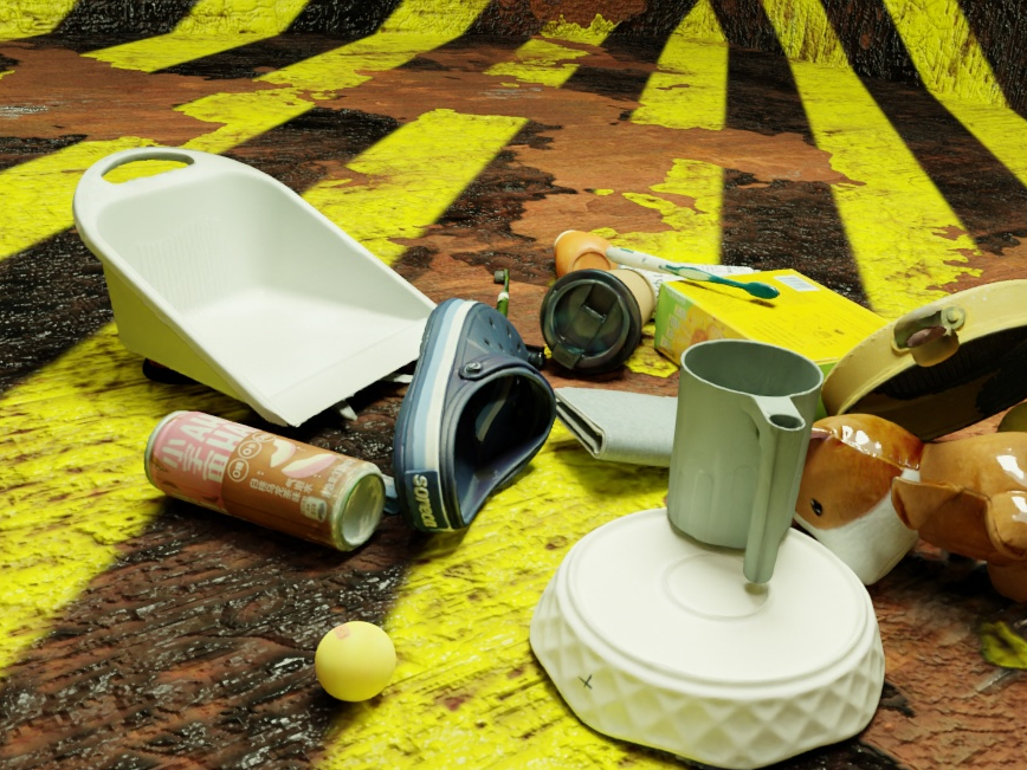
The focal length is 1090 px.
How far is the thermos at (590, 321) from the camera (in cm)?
99.5
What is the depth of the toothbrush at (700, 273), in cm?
100.5
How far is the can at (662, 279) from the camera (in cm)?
109.9
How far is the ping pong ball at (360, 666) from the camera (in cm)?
55.5
